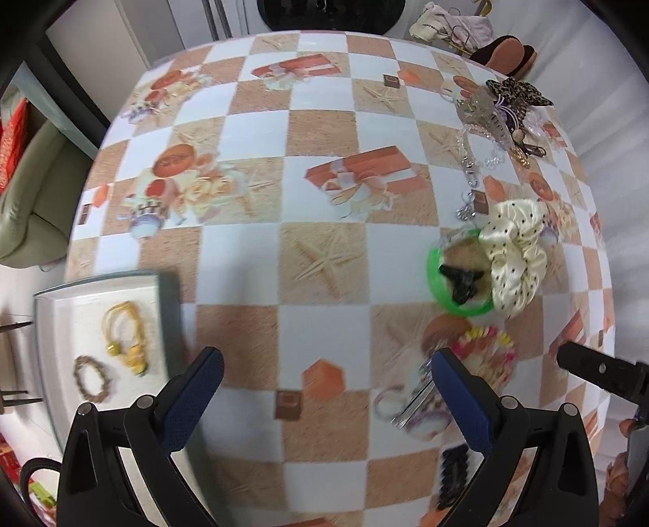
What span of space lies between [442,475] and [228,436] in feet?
0.624

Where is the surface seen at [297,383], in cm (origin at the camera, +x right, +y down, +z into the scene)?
(-2.2, 7.6, 16.8)

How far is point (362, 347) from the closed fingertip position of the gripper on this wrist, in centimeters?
5.4

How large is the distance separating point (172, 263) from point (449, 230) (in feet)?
0.765

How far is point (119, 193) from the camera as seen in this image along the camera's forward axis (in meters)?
0.184

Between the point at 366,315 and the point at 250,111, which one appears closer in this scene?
the point at 366,315

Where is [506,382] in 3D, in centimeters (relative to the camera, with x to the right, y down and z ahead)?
(16.7, 9.8, 17.5)

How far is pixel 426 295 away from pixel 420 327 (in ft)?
0.084

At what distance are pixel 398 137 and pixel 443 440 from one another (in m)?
0.281

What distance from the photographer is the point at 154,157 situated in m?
0.192

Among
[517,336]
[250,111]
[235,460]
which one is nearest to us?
[235,460]

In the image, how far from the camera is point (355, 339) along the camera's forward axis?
17.6 cm

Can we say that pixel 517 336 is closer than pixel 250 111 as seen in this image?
Yes

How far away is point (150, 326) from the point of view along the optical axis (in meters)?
0.163

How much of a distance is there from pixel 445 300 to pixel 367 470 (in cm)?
15.3

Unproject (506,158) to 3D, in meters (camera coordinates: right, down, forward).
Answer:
(0.213, -0.142, 0.218)

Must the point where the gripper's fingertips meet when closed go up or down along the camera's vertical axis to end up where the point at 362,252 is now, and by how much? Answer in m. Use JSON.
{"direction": "up", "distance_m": 0.054}

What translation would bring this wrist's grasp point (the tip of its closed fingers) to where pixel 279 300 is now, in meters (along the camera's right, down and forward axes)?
(-0.034, -0.018, 0.047)

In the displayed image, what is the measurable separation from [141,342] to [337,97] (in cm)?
29.6

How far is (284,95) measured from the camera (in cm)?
21.0

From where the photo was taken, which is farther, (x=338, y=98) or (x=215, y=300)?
(x=338, y=98)

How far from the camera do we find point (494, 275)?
160 millimetres

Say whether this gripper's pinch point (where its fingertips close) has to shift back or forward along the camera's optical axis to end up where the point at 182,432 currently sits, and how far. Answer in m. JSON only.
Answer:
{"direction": "back", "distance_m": 0.067}

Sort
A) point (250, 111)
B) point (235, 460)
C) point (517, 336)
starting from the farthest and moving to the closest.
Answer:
point (250, 111) → point (517, 336) → point (235, 460)

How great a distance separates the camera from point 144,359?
0.503 feet

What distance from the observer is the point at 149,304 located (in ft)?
0.545

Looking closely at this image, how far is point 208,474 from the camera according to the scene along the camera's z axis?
13.8 cm
